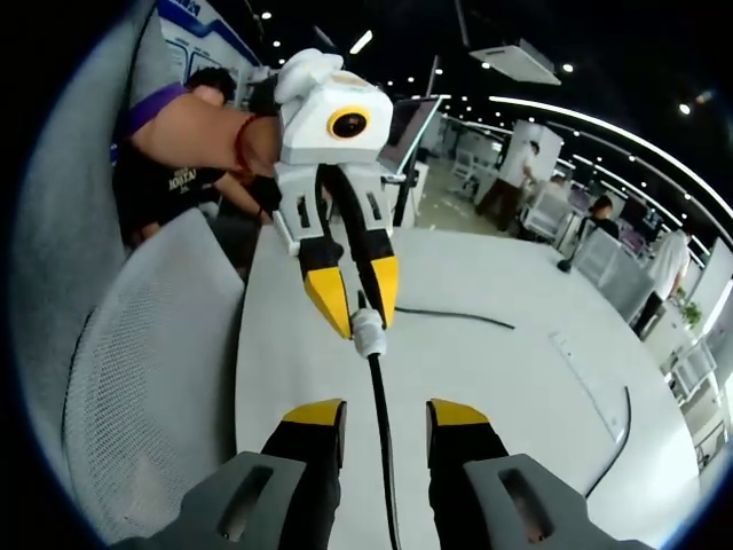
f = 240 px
**Estimate the distance between the camera and pixel 346,390. Round it. Spell it out.**
Twenty-eight centimetres.

**Pixel 328,289 is how far from the camera? Round it. Spell it out.**
Fifteen centimetres.

**So how far away from us is pixel 254,288 in this picture? Round it. Spell it out.**
Thirty-eight centimetres.

